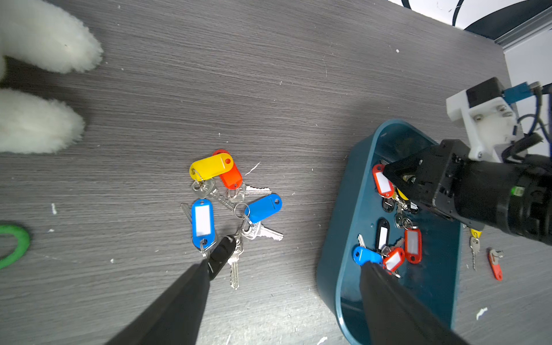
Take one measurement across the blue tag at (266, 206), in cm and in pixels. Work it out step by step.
Actual span ≈ 4.6 cm
Endpoints: (248, 216), (281, 199)
Apparent span = √((281 - 248)² + (216 - 199)²) = 37 px
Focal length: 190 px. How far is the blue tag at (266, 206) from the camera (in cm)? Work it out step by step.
Distance from the camera = focal length × actual span / apparent span = 190 × 4.6 / 37 = 23.6 cm
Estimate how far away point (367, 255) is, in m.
0.264
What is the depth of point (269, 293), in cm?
22.5
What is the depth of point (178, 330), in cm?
7.5
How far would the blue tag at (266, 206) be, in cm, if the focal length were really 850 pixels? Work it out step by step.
Distance from the camera = focal length × actual span / apparent span = 850 × 4.6 / 37 = 105.7 cm
